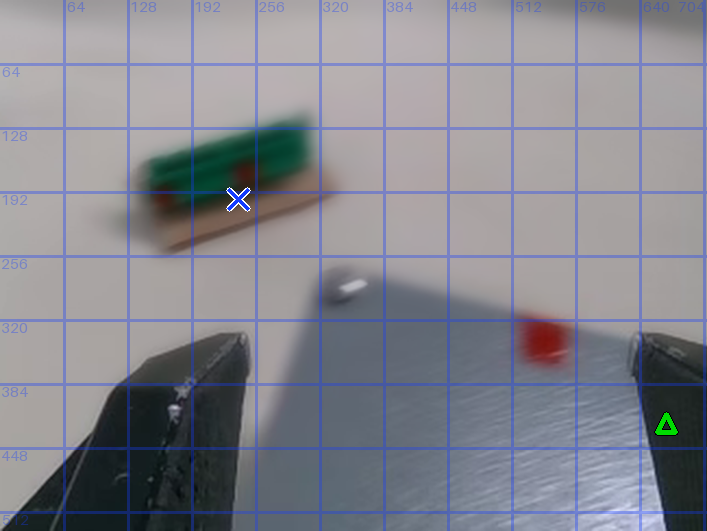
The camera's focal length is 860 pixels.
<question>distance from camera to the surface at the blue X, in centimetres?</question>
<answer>24.8 centimetres</answer>
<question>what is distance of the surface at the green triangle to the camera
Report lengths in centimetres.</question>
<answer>8.9 centimetres</answer>
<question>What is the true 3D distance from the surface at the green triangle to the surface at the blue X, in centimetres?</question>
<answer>17.5 centimetres</answer>
